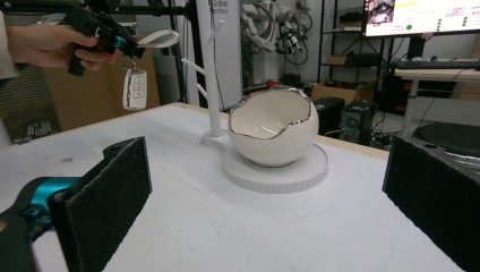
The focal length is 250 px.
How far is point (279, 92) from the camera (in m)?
0.392
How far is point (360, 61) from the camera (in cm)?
255.4
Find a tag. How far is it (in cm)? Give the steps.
Location: (135, 76)
Opposite edges: (135, 68), (135, 109)
Apparent span = 109 - 68 = 41 px
Actual span: about 6.5 cm
Distance = focal length * actual span / apparent span = 250 * 6.5 / 41 = 39.6 cm
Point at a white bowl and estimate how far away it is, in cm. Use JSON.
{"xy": [274, 117], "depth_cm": 41.2}
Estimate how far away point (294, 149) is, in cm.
32.9
